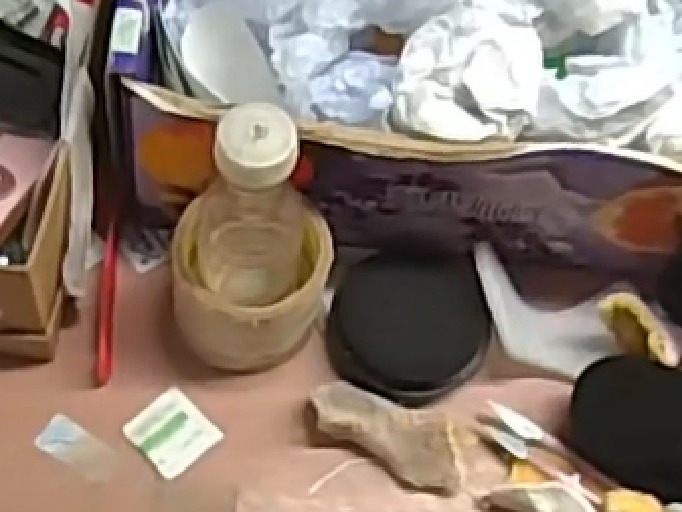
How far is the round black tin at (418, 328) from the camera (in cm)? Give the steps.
Edge pixels: (324, 328), (491, 328)
Physical span ~ 9.9 cm
Apparent span = 491 - 324 = 167 px
Focal length ~ 1170 px
Depth = focal length * physical span / apparent span = 1170 * 9.9 / 167 = 69.4 cm
